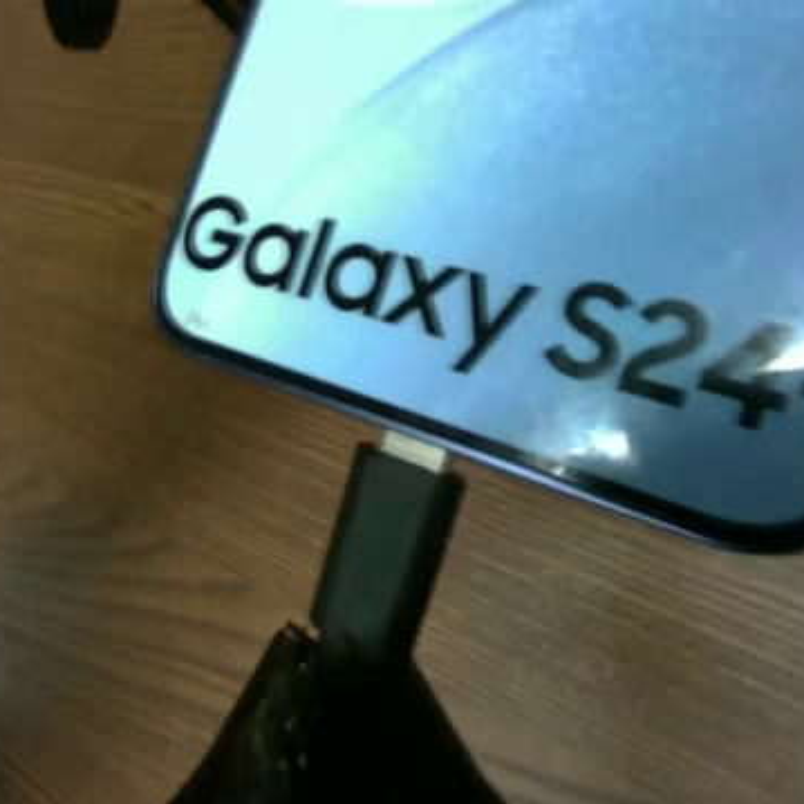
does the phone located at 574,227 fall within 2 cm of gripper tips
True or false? false
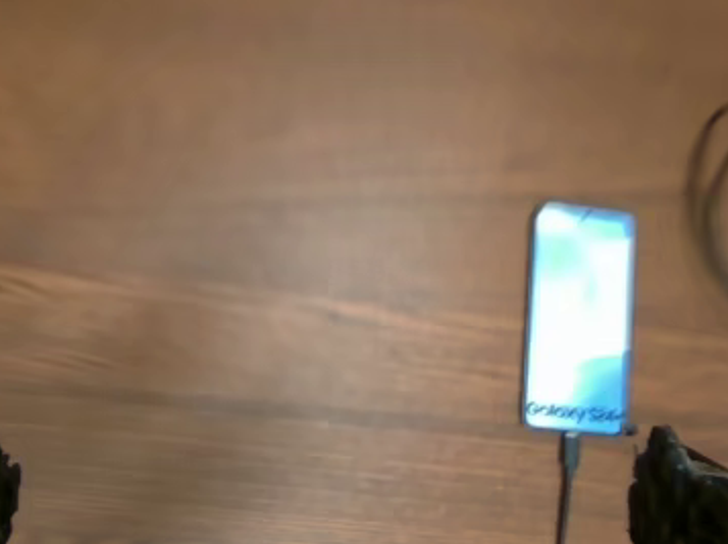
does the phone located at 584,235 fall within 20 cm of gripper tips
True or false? false
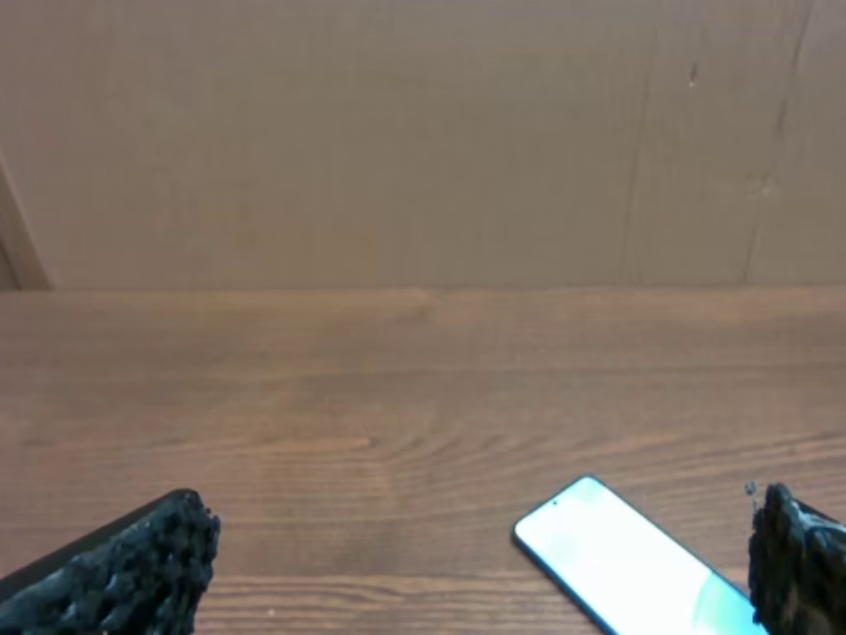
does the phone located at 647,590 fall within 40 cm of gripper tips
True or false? true
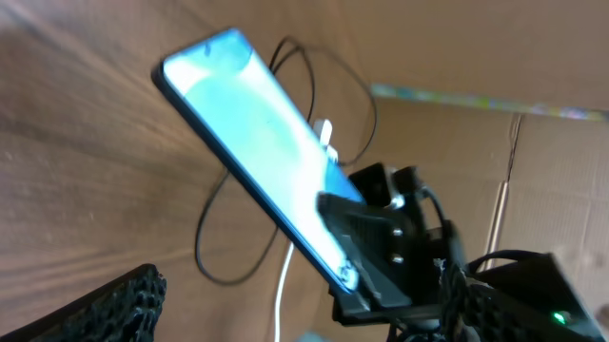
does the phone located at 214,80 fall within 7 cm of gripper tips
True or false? false
